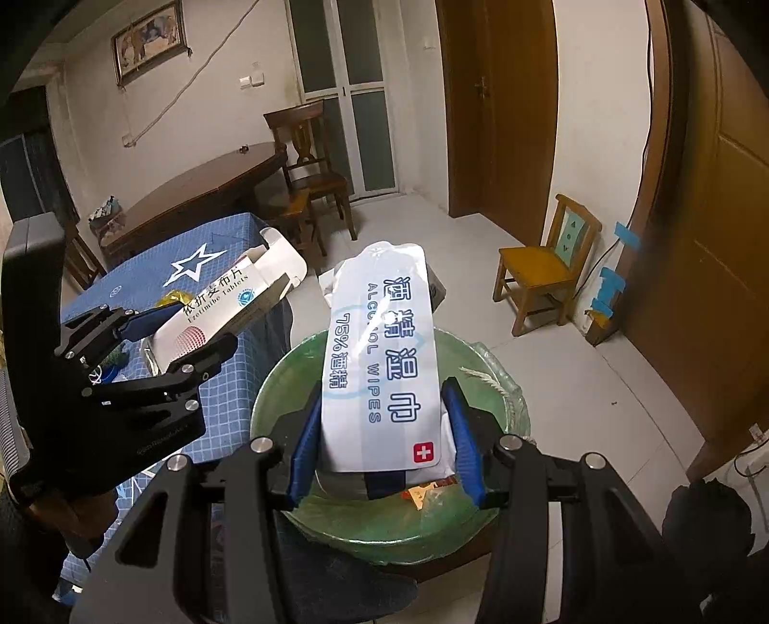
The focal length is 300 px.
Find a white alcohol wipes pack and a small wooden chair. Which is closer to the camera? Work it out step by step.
White alcohol wipes pack: pixel (380, 355), depth: about 10.3 cm
Small wooden chair: pixel (543, 274), depth: about 101.0 cm
Compare the depths: 10.3 < 101.0
Answer: white alcohol wipes pack
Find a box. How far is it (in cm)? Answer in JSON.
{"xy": [226, 307], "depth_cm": 17.0}
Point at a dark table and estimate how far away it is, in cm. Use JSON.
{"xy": [202, 192], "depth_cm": 88.8}
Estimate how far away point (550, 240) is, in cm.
110.1
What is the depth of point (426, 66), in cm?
141.7
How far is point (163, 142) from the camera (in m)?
1.375
